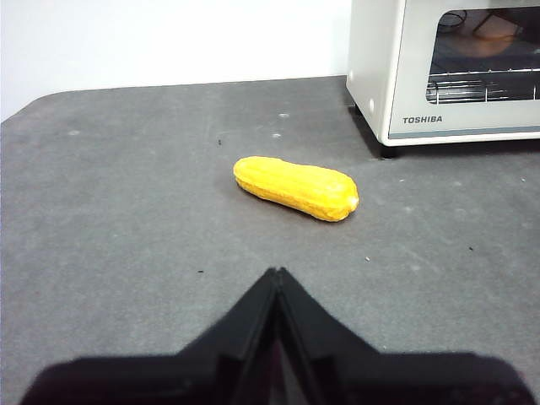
what is distance between the point at [255, 303] and the oven at [446, 67]
(Unit: centimeters) A rough figure will do. Spell it out.
thirty-six centimetres

what is distance between the point at [168, 13] and the point at [24, 180]
(Unit: centimeters) A rough figure will do. Spell it out.
thirty-nine centimetres

what is distance between the point at [135, 138] and the point at [188, 101]
(Unit: centimeters) A rough figure will do. Spell it out.
sixteen centimetres

what is distance between the point at [325, 299] and the point at [109, 337]
(Unit: centimeters) A rough figure will do. Spell it out.
fifteen centimetres

Please report the distance between the lens and the point at [188, 101]. (Unit: centimeters) A rough figure will do. Spell it out.
sixty-five centimetres

Give me the depth of the point at [168, 13]. (Unit: centimeters) A rough figure will do. Spell it out.
sixty-six centimetres

Which has the larger distance to the camera, the point at [109, 337] or the oven at [446, 67]?
the oven at [446, 67]

Can you tell me whether the point at [24, 180] or the point at [135, 138] is closer to the camera?
the point at [24, 180]

